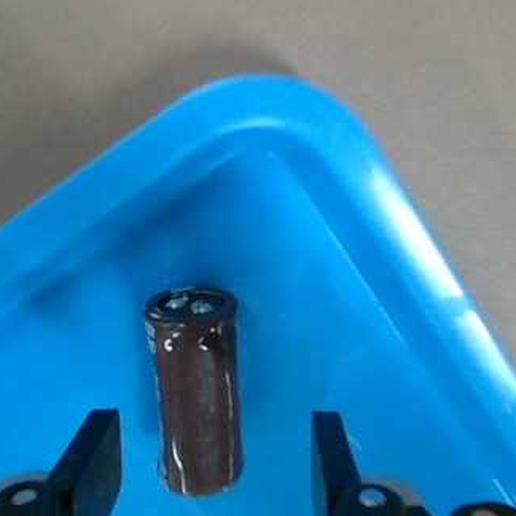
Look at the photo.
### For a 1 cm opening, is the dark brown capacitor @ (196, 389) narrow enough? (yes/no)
no

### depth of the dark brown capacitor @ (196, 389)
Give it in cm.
18.4 cm

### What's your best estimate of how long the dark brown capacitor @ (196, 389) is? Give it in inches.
2.6 in

